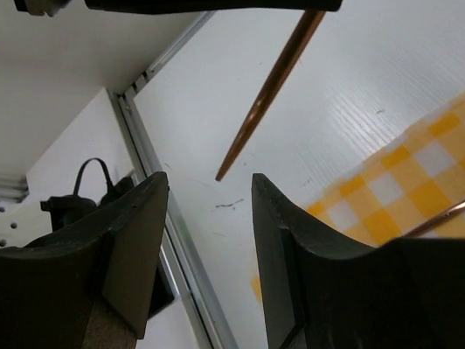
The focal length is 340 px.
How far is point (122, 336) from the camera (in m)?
0.086
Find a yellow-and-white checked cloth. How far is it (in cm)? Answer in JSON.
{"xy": [440, 161], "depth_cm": 30.2}
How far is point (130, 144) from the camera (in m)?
0.558
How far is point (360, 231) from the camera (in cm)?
32.6
